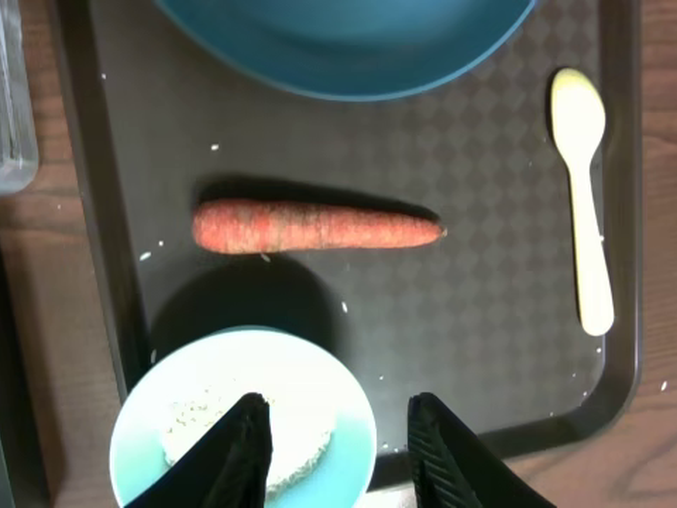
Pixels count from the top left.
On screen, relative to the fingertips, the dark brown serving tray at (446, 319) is higher.
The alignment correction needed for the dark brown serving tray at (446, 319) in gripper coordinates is 6.6 centimetres right and 8.1 centimetres down.
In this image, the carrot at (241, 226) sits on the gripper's left.
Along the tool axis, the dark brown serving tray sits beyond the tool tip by 15.6 centimetres.
